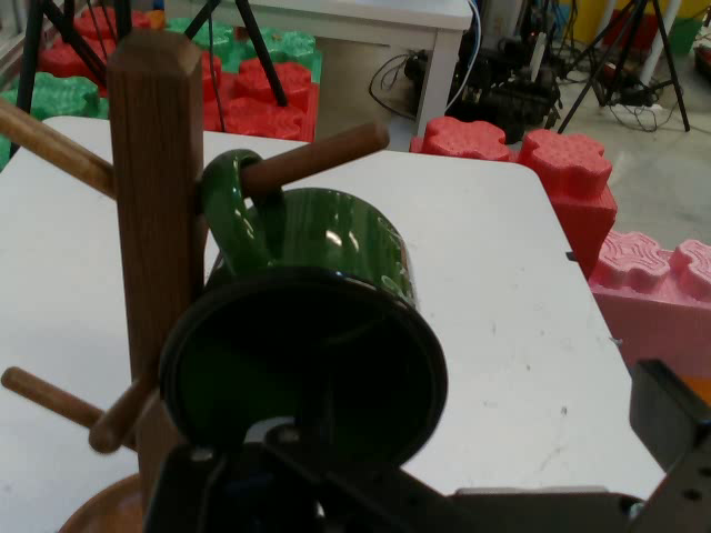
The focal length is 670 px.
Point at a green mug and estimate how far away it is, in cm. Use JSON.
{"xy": [304, 328], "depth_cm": 28.8}
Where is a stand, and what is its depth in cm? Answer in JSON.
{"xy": [633, 21], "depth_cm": 226.1}
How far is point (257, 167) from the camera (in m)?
0.205
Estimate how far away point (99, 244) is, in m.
0.632
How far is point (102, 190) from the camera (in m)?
0.206
